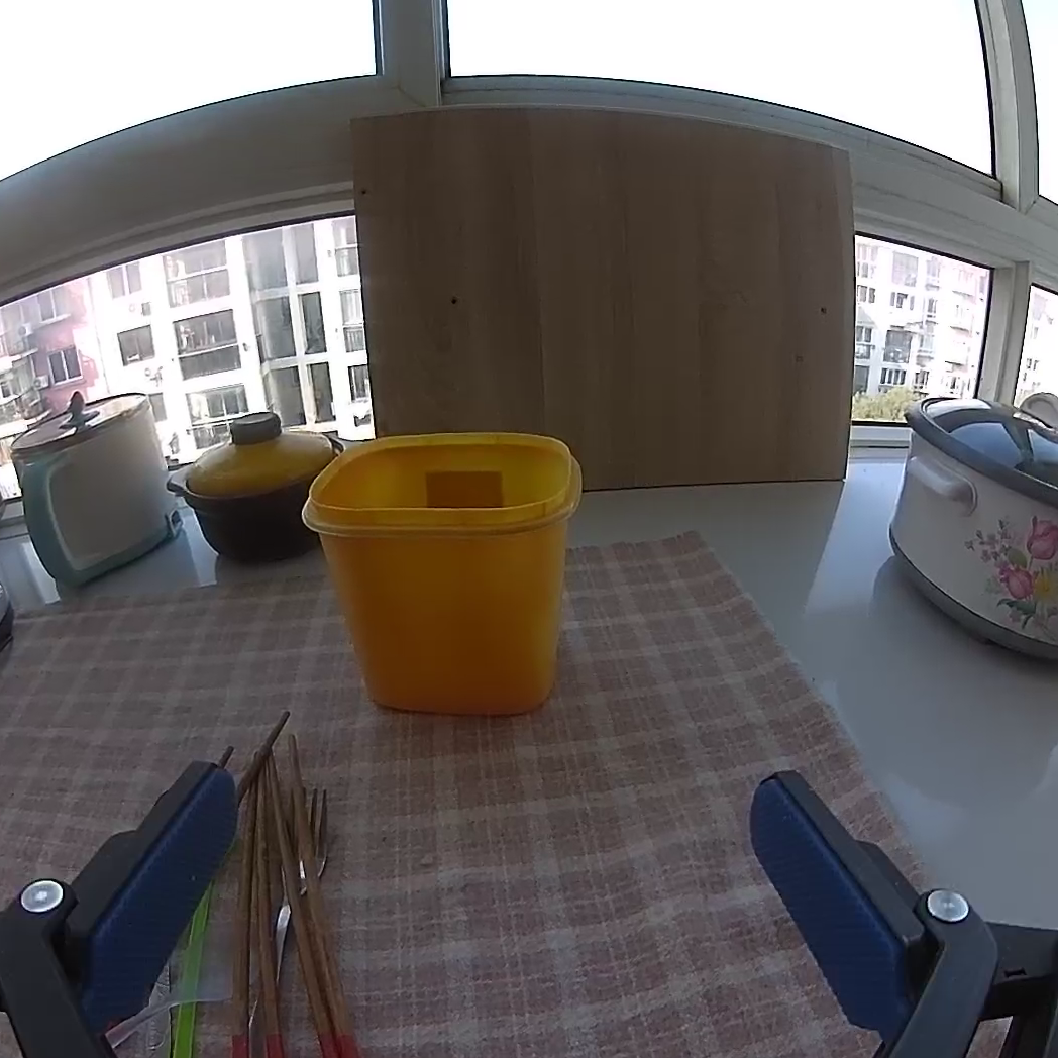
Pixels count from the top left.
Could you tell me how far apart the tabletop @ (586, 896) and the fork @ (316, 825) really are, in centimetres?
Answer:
About 14.6 centimetres apart.
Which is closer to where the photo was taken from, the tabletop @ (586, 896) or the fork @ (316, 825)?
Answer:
That's the tabletop.
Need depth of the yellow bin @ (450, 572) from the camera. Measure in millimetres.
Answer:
Roughly 309 millimetres.
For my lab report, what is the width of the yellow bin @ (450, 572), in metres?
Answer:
Roughly 0.125 metres.
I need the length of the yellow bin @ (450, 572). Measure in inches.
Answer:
Around 7.0 inches long.
